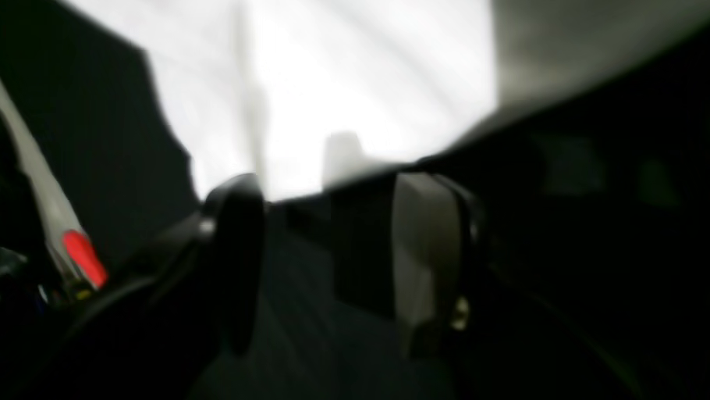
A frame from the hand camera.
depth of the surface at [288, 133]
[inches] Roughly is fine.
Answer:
I'd say 7 inches.
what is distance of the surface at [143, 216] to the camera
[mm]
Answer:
Depth: 301 millimeters.
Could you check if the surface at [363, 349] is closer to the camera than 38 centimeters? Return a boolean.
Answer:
True
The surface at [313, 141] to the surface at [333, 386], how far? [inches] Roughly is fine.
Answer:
I get 5 inches.
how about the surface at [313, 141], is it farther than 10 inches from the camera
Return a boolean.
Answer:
False
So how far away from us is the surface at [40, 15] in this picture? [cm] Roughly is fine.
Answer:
Around 32 centimeters.
